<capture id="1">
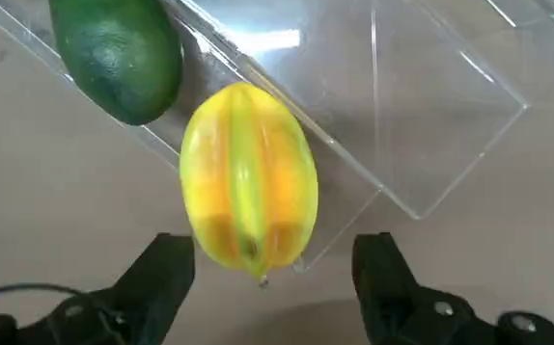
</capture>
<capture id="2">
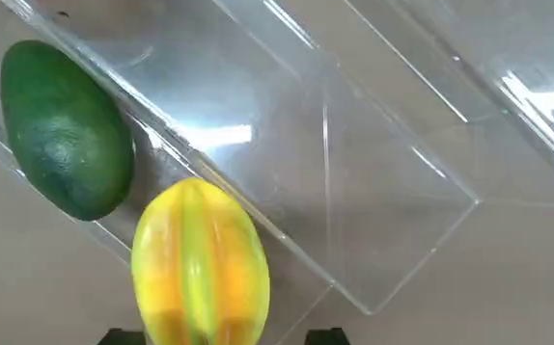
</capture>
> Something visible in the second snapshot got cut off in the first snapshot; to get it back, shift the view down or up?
up
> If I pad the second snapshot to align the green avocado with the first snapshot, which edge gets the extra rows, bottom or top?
bottom
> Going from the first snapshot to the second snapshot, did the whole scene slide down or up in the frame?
down
